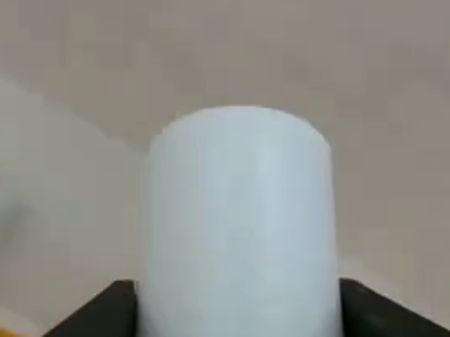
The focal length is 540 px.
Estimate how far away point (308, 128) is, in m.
0.108
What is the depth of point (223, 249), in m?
0.092
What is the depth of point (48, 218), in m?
0.226
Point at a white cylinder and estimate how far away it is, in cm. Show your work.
Pixel: (238, 256)
Opposite edges: (140, 306), (339, 306)
Size in the image = 339 - 140 = 199 px
Physical size ≈ 3.5 cm
Depth = focal length × physical size / size in the image = 540 × 3.5 / 199 = 9.5 cm
